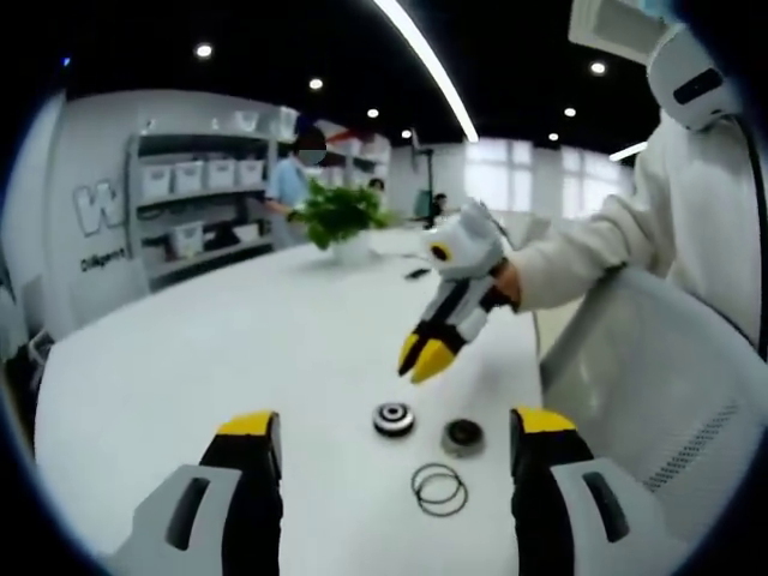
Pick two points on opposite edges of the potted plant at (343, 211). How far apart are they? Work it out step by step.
Real size: about 25.6 cm
Opposite edges: (321, 249), (358, 187)
Size in pixels = sqrt((358 - 321)^2 + (249 - 187)^2) = 72 px
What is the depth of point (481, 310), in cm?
24.2
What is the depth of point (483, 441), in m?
0.20
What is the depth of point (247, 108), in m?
2.24
